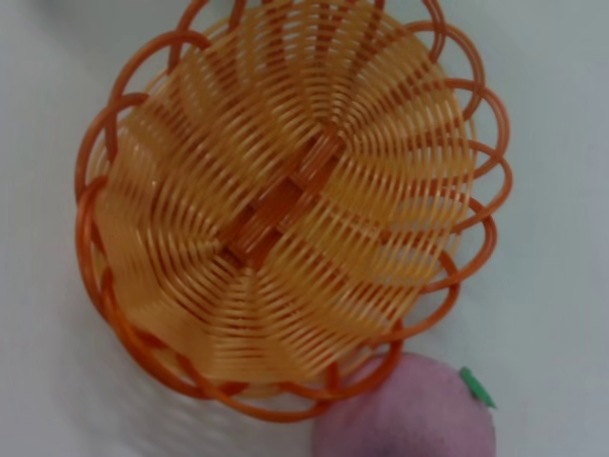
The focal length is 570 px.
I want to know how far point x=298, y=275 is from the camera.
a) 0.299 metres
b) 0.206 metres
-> b)
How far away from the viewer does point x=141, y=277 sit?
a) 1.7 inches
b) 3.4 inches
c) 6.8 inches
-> c)
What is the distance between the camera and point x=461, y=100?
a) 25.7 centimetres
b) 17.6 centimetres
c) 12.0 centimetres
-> a)
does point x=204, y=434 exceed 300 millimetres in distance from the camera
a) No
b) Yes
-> a)
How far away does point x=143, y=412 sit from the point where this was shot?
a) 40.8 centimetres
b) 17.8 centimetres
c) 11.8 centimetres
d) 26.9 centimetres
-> b)
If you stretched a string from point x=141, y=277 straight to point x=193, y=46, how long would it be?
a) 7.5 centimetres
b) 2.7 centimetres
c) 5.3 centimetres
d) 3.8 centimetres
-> a)
